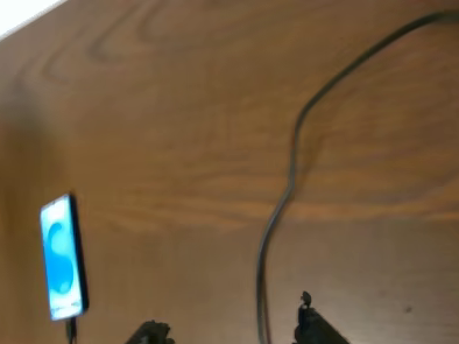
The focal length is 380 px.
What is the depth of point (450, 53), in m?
0.279
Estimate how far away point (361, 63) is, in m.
0.314
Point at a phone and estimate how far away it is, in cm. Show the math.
Pixel: (58, 216)
Endpoints: (56, 200), (70, 317)
Size in the image = √((70 − 56)² + (317 − 200)²) = 118 px
Physical size ≈ 15.9 cm
Depth = focal length × physical size ÷ size in the image = 380 × 15.9 ÷ 118 = 51.2 cm
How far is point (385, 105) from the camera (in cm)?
30.2
